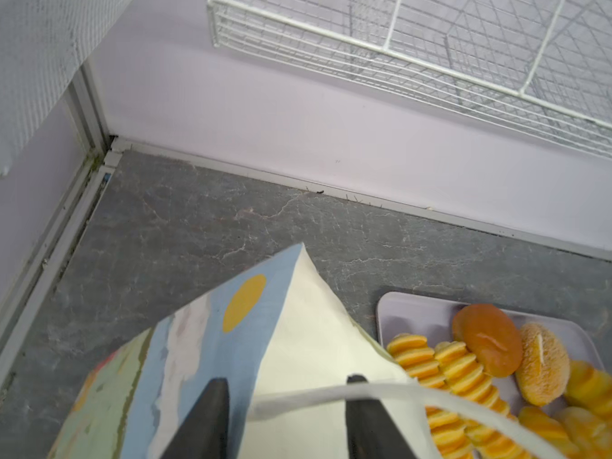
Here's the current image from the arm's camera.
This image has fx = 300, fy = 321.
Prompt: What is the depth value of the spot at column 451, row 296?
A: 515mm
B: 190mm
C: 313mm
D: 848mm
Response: A

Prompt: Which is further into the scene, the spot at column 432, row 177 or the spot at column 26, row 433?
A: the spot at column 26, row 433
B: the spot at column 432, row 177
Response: B

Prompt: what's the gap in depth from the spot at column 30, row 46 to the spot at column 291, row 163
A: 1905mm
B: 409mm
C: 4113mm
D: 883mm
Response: B

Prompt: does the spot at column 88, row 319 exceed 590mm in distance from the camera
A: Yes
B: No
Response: B

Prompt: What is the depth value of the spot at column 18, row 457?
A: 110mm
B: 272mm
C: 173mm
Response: B

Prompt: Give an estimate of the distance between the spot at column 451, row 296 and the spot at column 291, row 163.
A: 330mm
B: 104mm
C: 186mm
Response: A

